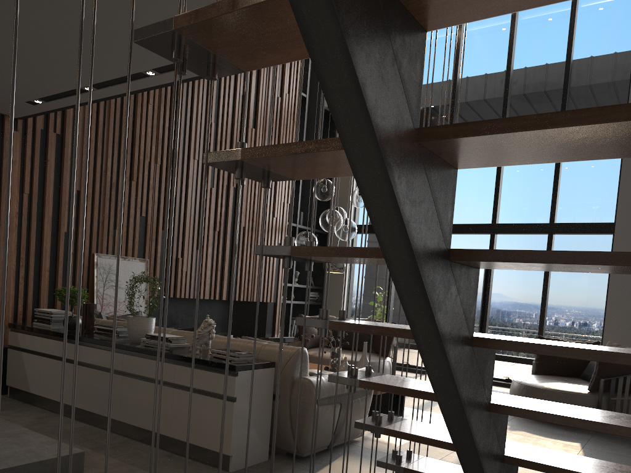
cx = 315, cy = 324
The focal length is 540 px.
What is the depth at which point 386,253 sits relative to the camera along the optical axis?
1189mm

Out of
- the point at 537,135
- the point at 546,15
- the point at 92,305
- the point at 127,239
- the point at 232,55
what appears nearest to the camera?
the point at 537,135

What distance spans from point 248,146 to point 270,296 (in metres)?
2.28

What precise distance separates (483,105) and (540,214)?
2.04 meters

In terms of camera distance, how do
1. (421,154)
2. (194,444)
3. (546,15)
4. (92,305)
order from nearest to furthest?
(421,154) < (194,444) < (92,305) < (546,15)

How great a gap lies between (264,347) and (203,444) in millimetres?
787

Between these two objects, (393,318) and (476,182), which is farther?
(393,318)

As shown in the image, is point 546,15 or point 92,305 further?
point 546,15

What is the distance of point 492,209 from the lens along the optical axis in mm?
8615

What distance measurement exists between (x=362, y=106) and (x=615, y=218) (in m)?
7.87

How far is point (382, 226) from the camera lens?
3.71ft

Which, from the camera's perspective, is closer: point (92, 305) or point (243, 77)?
point (92, 305)

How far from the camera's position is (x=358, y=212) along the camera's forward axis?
32.7ft

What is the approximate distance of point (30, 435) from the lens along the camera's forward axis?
3152 mm

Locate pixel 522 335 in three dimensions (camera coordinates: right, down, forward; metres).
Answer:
(3.20, 0.18, 8.36)

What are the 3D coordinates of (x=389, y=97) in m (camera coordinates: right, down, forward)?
(0.14, -0.42, 1.00)

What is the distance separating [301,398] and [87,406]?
1.87m

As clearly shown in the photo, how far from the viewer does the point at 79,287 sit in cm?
116

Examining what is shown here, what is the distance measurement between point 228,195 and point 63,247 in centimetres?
262

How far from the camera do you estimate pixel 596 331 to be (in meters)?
7.78

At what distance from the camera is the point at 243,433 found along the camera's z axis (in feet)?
11.7

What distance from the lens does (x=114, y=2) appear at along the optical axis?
2.85 metres

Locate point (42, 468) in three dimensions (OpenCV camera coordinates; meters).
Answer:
(-1.39, 0.74, 2.75)
